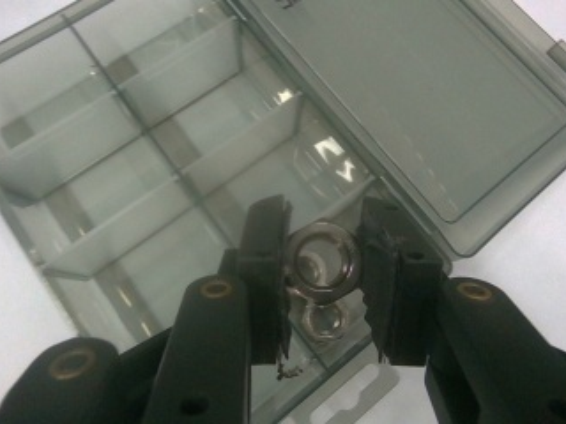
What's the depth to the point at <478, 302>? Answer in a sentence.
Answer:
The point at <478, 302> sits about 6.7 cm away.
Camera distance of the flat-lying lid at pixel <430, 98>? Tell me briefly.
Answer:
Approximately 21.3 cm.
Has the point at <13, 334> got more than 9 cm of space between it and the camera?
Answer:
Yes
